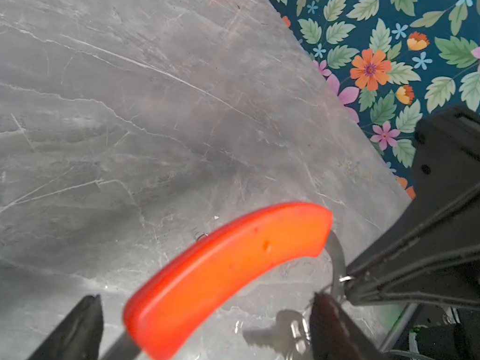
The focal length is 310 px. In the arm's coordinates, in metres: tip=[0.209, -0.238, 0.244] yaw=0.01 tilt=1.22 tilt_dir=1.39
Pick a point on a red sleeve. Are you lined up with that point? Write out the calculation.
Red sleeve: pixel (226, 276)
Spot straight below the gripper: (206, 314)
Error right in the image ≈ 0.000 m
Error up in the image ≈ 0.007 m
Image right, in the arm's axes = (cos(yaw), sin(yaw)) = (cos(0.01), sin(0.01)) = (1.000, 0.010)
Image up, in the arm's axes = (-sin(yaw), cos(yaw)) = (-0.010, 1.000)
Move = error right × image right + error up × image up = 0.000 × (1.000, 0.010) + 0.007 × (-0.010, 1.000) = (0.000, 0.007) m
Target = tip + move = (0.209, -0.238) + (0.000, 0.007) = (0.209, -0.231) m
Distance to move = √(0.000² + 0.007²) = 0.007 m
Lined up (within 0.02 m)? 0.007 < 0.02, so yes
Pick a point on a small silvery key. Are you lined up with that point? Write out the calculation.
Small silvery key: pixel (266, 335)
Spot straight below the gripper: (206, 314)
Error right in the image ≈ 0.191 m
Error up in the image ≈ 0.042 m, ignoring height (the point only appears below the landing spot because of the viewpoint)
Image right, in the arm's axes = (cos(yaw), sin(yaw)) = (cos(0.01), sin(0.01)) = (1.000, 0.010)
Image up, in the arm's axes = (-sin(yaw), cos(yaw)) = (-0.010, 1.000)
Move = error right × image right + error up × image up = 0.191 × (1.000, 0.010) + 0.042 × (-0.010, 1.000) = (0.191, 0.044) m
Target = tip + move = (0.209, -0.238) + (0.191, 0.044) = (0.400, -0.194) m
Distance to move = √(0.191² + 0.044²) = 0.196 m
Lined up (within 0.02 m)? 0.196 ≥ 0.02, so no
